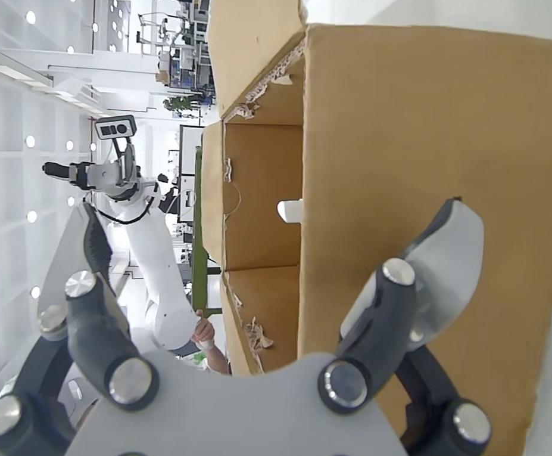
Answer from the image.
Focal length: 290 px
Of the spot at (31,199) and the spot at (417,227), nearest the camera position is the spot at (417,227).
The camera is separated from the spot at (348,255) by 124 mm.
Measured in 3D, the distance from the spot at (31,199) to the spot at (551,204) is 6636 mm.
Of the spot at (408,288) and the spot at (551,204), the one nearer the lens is the spot at (408,288).
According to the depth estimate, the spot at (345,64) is 108 mm from the camera.
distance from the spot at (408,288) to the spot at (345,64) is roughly 87 mm
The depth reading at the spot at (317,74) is 110 mm.
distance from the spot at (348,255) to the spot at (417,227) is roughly 32 mm
